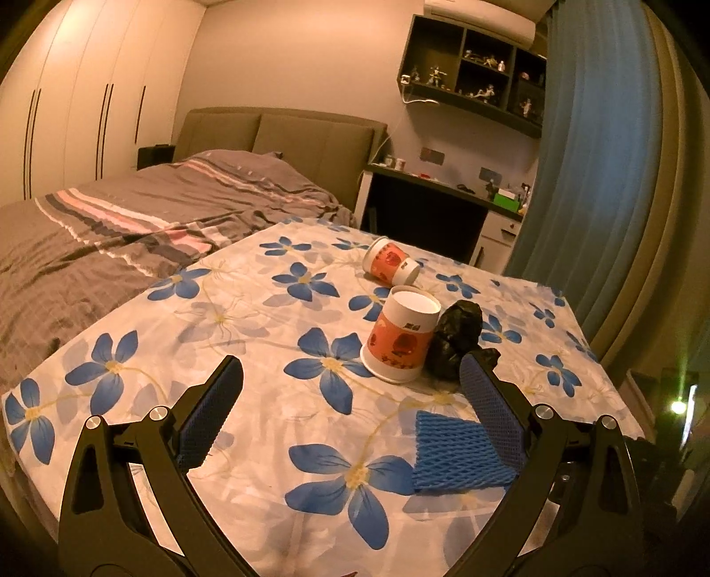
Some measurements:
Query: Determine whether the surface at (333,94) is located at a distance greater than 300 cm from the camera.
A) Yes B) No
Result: B
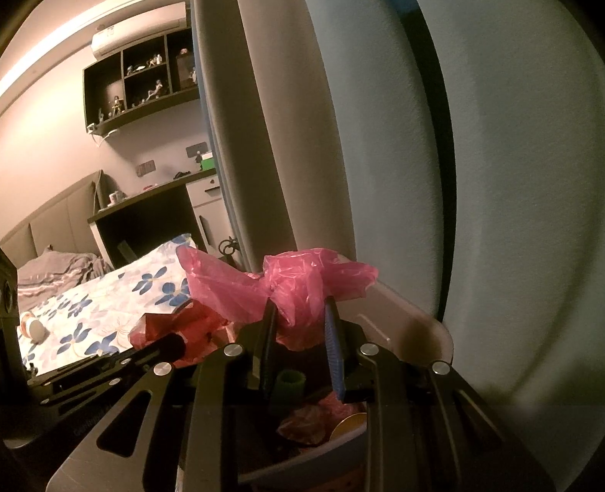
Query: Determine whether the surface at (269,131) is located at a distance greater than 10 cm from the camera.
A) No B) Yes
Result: B
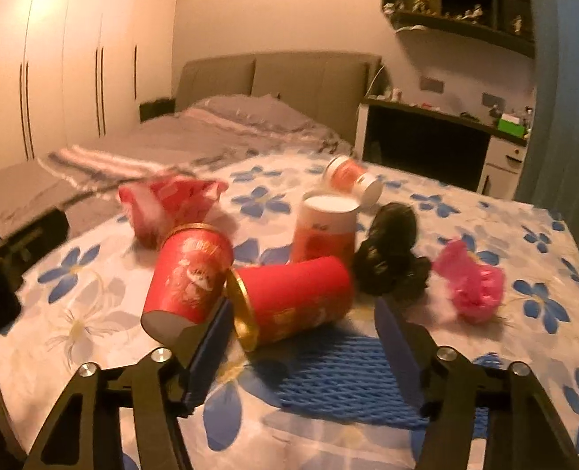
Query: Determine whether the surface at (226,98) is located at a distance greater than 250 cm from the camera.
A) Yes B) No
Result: B
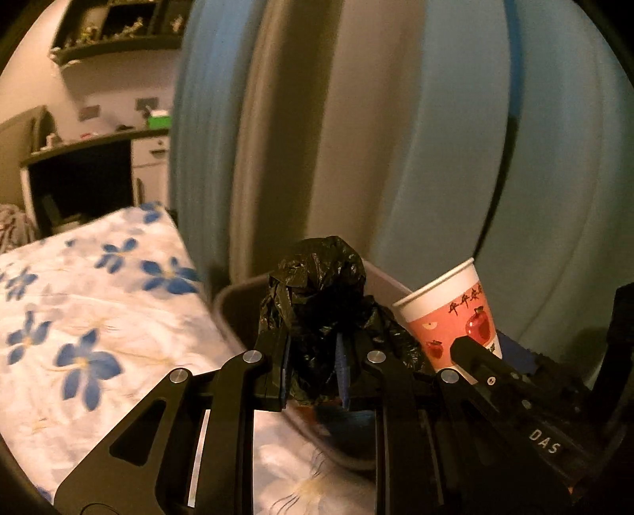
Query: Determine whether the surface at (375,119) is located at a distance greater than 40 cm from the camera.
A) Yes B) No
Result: B
